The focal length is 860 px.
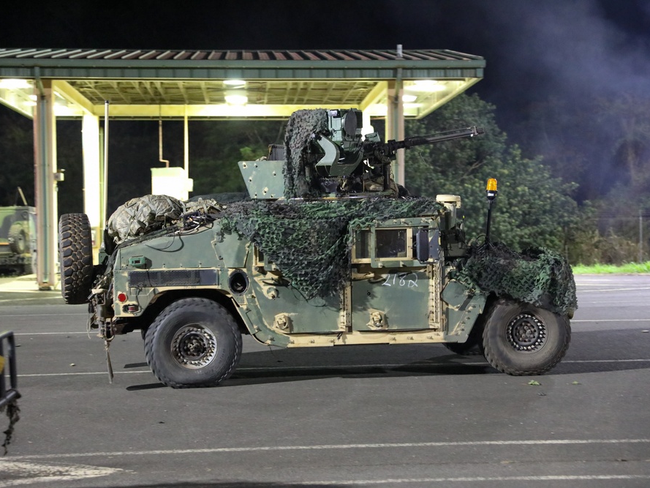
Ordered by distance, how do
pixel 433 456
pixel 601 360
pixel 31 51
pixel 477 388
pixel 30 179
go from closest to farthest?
pixel 433 456, pixel 477 388, pixel 601 360, pixel 31 51, pixel 30 179

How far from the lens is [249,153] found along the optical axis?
28.5m

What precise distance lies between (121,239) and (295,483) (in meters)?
4.49

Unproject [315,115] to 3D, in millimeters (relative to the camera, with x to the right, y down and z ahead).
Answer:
(-110, -1482, 9890)

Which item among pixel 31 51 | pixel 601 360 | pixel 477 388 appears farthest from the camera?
pixel 31 51

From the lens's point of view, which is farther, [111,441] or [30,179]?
[30,179]

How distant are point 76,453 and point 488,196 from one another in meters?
5.15

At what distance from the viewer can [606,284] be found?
72.5 feet

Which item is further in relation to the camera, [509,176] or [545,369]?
[509,176]

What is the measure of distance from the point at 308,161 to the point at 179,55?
40.2 ft

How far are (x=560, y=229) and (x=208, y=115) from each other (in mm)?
12306

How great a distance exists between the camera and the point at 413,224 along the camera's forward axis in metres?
8.97

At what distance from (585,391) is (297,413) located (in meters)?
2.96

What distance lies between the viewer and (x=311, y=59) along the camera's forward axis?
2042cm

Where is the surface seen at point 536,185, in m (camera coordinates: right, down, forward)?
(7.06, -1.95, 28.76)

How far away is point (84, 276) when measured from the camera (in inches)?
356

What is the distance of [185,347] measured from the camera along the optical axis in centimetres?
891

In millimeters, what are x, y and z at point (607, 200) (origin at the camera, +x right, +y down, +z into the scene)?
(11317, -1759, 34550)

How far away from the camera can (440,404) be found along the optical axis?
8.03m

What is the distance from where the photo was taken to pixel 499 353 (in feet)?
30.2

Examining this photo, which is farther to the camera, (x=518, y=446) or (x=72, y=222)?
(x=72, y=222)

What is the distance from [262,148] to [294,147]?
19699 millimetres

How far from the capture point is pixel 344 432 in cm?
704
